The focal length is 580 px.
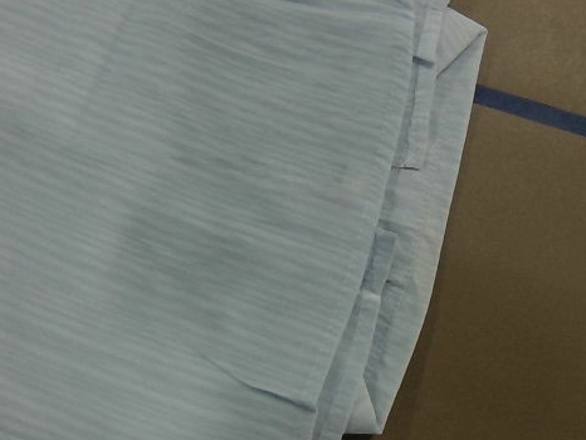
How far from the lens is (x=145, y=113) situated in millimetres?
288

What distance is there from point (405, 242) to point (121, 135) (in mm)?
145

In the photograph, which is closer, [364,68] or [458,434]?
[458,434]

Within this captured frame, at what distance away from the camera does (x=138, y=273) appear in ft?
0.899

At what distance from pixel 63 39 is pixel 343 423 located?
0.748 feet

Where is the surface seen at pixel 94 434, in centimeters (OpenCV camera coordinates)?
(-8.7, 9.5, 26.0)

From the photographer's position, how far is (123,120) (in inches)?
11.33

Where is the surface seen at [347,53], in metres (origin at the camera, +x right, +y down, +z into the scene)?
(0.027, -0.081, 0.284)

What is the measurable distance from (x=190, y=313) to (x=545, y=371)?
16.4 cm

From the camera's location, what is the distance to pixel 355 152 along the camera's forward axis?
27.6 centimetres

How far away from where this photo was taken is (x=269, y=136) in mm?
280

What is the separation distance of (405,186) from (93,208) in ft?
0.483

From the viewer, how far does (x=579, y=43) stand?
282 millimetres

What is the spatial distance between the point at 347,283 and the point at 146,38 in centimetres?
15.6

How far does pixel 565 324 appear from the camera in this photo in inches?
10.20

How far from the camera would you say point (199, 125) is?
0.284 metres

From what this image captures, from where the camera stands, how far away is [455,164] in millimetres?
275

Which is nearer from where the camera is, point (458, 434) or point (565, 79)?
point (458, 434)

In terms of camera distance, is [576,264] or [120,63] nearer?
[576,264]

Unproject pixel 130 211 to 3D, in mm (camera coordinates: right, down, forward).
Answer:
(-76, -4, 280)

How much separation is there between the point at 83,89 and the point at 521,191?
0.217 metres
